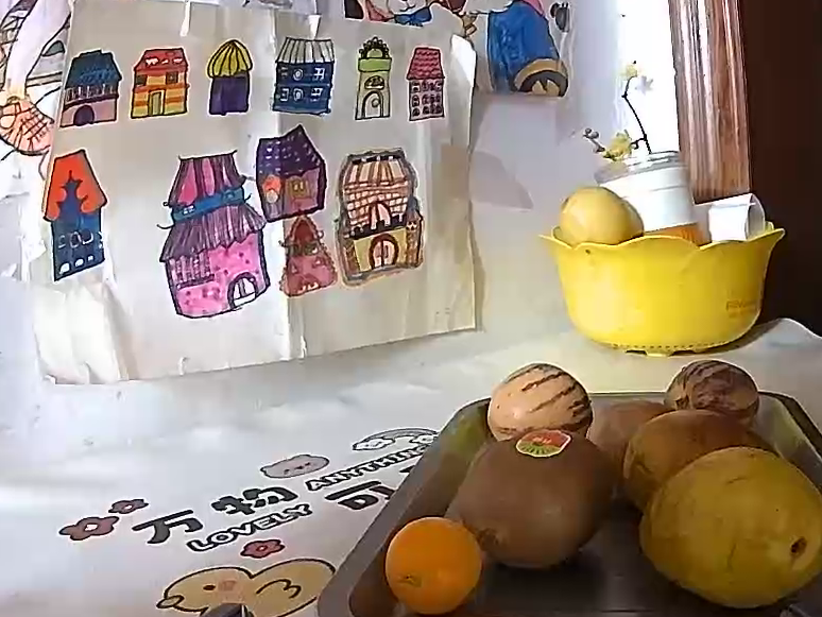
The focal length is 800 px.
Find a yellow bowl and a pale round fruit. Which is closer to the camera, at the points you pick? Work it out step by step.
Yellow bowl: at (657, 294), depth: about 61.0 cm
Pale round fruit: at (534, 399), depth: about 41.1 cm
Comparison: 41.1 < 61.0
Closer to the camera: pale round fruit
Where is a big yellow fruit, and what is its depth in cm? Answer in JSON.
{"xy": [740, 529], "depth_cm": 24.0}
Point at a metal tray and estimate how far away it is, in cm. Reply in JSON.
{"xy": [604, 605], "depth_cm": 27.4}
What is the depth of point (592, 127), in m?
0.727
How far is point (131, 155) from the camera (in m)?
0.457
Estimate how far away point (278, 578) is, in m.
0.307
